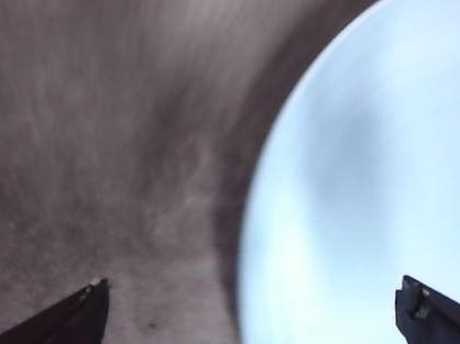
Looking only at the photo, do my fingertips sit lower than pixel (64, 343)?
no
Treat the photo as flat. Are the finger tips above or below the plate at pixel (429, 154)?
below
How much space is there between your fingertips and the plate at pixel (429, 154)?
85 millimetres
